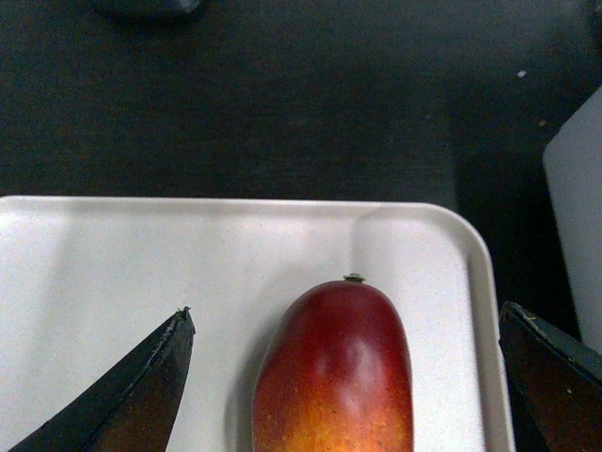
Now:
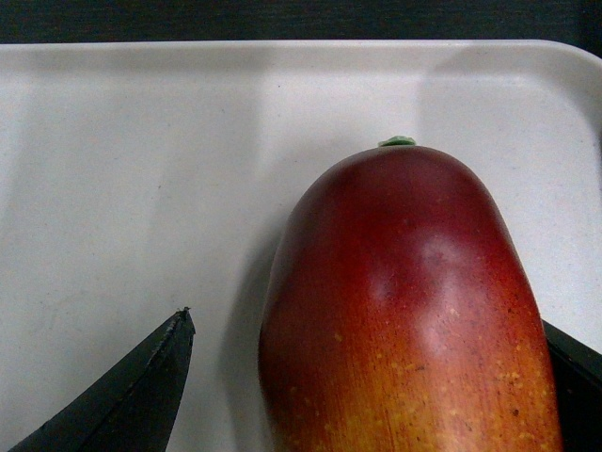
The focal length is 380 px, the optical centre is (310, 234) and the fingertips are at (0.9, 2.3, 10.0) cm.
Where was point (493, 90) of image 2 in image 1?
[400, 232]
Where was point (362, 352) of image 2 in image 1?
[307, 400]
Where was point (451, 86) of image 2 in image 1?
[372, 228]
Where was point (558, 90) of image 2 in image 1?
[440, 232]
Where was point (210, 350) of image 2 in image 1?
[226, 389]
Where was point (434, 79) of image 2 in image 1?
[361, 223]
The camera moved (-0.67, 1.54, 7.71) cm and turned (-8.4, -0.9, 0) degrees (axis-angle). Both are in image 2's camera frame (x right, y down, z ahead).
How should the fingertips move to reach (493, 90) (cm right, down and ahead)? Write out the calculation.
Match in image 1: (400, 232)
Lens distortion: small
With the camera's turn undone = (400, 232) rotated by (8.4, 0.9, 0) degrees = (407, 176)
Shift in x = 407 - 493 = -86 px
Pixels from centre = 407 - 310 = 97 px
Depth = (focal length * move right - pixels from centre * move ahead) / shift = (380 * (-0.67) - 97 * 7.71) / (-86) = (-254.6 - 747.87) / (-86) = -1002.47 / (-86) = 11.7 cm
Right of the camera = (x - centre x) * depth / focal length = (493 - 310) * 11.7 / 380 = 5.6 cm
Down from the camera = (y - centre y) * depth / focal length = (90 - 234) * 11.7 / 380 = -4.4 cm
Offset = (right, down, depth) - fingertips = (5.6, -4.4, 11.7) - (0.9, 2.3, 10.0) = (4.7, -6.7, 1.7) cm
If I closed now, would that point be between the fingertips? no
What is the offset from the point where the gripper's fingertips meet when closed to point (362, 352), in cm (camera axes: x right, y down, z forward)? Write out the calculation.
Match in image 1: (307, 400)
Lens distortion: small
With the camera's turn undone = (307, 400) rotated by (8.4, 0.9, 0) degrees = (313, 337)
Shift in x = 313 - 362 = -49 px
Pixels from centre = 313 - 310 = 3 px
Depth = (focal length * move right - pixels from centre * move ahead) / shift = (380 * (-0.67) - 3 * 7.71) / (-49) = (-254.6 - 23.13) / (-49) = -277.73 / (-49) = 5.7 cm
Right of the camera = (x - centre x) * depth / focal length = (362 - 310) * 5.7 / 380 = 0.8 cm
Down from the camera = (y - centre y) * depth / focal length = (352 - 234) * 5.7 / 380 = 1.8 cm
Offset = (right, down, depth) - fingertips = (0.8, 1.8, 5.7) - (0.9, 2.3, 10.0) = (-0.1, -0.5, -4.3) cm
If I closed now, would that point be between the fingertips? no
